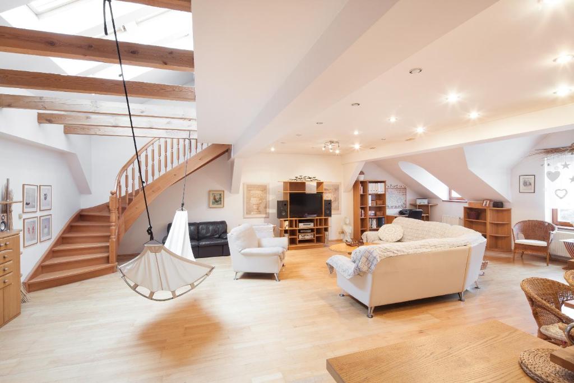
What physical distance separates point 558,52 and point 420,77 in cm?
90

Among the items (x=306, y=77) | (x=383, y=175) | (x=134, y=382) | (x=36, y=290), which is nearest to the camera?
(x=306, y=77)

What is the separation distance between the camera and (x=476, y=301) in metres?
3.54

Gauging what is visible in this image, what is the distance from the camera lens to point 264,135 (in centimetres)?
327

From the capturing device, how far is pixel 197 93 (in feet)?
8.05

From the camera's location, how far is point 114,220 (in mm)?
4891

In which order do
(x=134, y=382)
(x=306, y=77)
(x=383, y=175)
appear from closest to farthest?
1. (x=306, y=77)
2. (x=134, y=382)
3. (x=383, y=175)

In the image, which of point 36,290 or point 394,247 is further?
point 36,290

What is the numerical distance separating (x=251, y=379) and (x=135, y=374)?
0.95 metres

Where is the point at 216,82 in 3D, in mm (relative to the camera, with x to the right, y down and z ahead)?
(-582, -896, 2197)

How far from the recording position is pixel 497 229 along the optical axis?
6.58 meters

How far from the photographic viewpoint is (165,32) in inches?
182

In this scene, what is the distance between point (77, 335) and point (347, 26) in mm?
3668

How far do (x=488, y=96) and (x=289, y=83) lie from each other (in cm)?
231

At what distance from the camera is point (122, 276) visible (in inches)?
106

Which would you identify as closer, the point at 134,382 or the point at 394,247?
the point at 134,382

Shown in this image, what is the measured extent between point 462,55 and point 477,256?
9.30ft

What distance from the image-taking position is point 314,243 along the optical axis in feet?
22.4

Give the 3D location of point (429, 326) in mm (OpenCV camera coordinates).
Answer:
(1554, 1471, 2930)

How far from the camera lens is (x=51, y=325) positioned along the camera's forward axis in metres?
2.96

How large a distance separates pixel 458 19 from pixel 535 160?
6.81 m

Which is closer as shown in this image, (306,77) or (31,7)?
(306,77)

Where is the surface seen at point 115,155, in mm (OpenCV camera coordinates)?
(-3847, -819, 6020)
